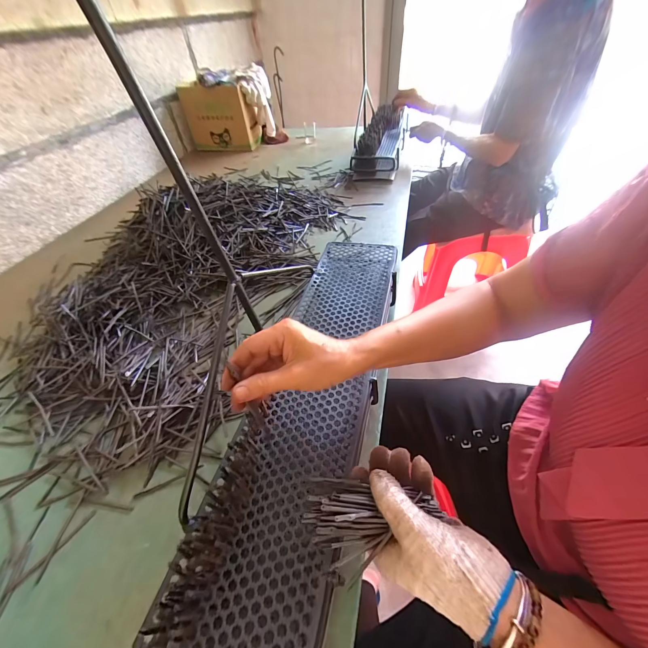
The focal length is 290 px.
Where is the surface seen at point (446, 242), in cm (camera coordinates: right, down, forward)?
(45.2, -30.3, 106.4)

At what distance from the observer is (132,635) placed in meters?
0.298

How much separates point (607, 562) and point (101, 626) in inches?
18.63

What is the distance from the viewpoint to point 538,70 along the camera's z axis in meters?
0.718

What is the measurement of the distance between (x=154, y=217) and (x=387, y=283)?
599 millimetres

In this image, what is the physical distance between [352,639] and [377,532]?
0.434 ft

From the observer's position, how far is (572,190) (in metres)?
0.927

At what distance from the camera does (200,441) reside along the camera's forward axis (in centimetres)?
28.4

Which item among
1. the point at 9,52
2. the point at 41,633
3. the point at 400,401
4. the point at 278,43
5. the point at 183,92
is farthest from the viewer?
the point at 278,43

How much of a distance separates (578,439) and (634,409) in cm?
4.7

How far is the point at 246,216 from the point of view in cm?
77.0

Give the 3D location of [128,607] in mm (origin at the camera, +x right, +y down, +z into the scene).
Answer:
(-212, 308, 313)

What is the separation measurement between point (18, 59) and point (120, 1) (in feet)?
1.658

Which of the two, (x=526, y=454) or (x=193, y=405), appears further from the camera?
(x=193, y=405)

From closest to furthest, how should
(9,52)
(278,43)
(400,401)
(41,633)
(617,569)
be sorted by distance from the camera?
(617,569)
(41,633)
(400,401)
(9,52)
(278,43)

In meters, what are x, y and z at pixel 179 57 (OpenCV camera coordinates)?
(-0.683, -1.257, 1.360)

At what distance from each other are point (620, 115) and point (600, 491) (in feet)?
3.637

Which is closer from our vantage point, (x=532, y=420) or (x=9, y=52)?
(x=532, y=420)

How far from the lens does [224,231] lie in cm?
74.1

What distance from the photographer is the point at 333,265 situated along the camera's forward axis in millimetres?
557

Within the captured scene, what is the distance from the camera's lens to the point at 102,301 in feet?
1.951

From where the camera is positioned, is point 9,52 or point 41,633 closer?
point 41,633

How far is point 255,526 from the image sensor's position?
0.923 ft
